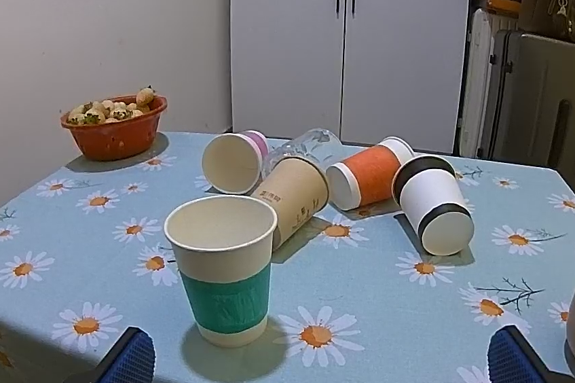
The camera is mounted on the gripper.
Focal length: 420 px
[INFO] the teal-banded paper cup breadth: 6 centimetres.
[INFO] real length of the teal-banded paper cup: 11 centimetres.
